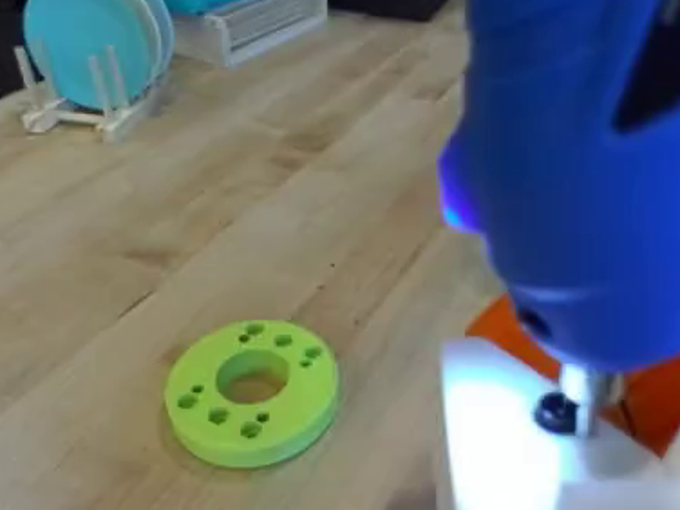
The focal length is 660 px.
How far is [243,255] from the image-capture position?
46.5cm

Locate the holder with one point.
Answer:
(657,476)

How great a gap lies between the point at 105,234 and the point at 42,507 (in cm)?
21.4

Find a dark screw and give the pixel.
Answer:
[559,416]

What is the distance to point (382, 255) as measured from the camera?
0.460 meters

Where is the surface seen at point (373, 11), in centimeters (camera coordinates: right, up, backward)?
(4.4, 31.1, -83.7)

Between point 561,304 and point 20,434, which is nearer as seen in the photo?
point 561,304

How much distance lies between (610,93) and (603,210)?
1.4 cm

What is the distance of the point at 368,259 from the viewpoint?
0.457 m

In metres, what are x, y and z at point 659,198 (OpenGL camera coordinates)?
(0.036, 0.006, -0.071)

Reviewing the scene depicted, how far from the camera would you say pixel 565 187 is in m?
0.073

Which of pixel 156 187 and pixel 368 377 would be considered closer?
pixel 368 377

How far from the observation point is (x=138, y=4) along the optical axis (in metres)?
0.581

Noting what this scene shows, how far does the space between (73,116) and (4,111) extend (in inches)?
3.11

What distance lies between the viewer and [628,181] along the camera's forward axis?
0.070 m

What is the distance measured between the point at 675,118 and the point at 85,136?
0.602m

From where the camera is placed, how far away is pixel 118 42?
0.590 metres

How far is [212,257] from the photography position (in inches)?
18.28

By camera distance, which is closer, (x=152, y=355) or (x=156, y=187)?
(x=152, y=355)

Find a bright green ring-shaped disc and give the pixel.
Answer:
[254, 389]
